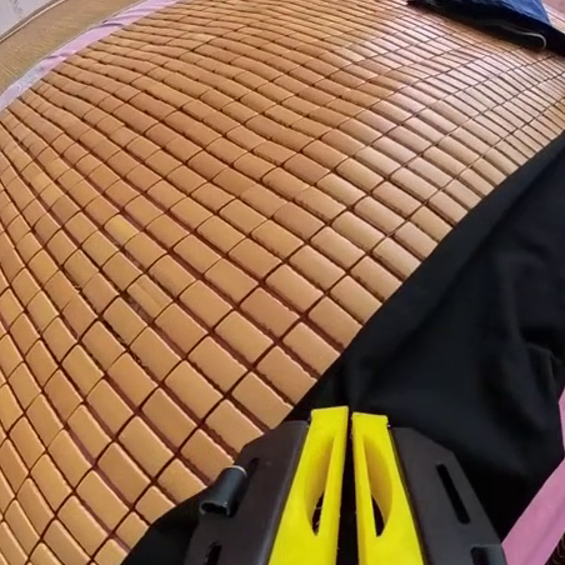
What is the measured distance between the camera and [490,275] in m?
0.24

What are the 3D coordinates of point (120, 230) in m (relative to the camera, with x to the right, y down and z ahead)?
(-0.142, -0.052, 0.306)

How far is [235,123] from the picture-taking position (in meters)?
0.37

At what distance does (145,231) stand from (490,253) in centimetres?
28.3

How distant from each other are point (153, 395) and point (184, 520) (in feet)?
0.28

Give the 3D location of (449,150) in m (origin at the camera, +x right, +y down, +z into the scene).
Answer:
(0.153, -0.140, 0.323)

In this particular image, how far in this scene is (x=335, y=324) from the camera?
23.8 cm

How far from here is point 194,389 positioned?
22.2 centimetres

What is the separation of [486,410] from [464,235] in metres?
0.14

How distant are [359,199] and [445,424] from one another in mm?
194

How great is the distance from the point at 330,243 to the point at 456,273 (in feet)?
0.32

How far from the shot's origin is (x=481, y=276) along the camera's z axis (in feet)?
0.80

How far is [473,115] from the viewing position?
35.4 cm

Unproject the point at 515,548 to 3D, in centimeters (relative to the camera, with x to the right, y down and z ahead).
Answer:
(15.7, 17.1, 15.2)

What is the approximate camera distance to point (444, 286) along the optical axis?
0.787 feet

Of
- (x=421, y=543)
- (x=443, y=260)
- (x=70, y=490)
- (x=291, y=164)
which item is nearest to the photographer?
(x=421, y=543)

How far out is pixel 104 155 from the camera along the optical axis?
36.5cm

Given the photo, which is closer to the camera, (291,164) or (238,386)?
(238,386)

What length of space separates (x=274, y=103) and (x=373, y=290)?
0.836ft

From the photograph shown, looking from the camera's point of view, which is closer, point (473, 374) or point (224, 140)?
point (473, 374)

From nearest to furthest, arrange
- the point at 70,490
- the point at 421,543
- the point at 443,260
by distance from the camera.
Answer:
the point at 421,543
the point at 70,490
the point at 443,260

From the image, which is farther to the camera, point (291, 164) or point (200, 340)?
point (291, 164)

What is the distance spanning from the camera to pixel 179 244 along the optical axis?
28.8cm
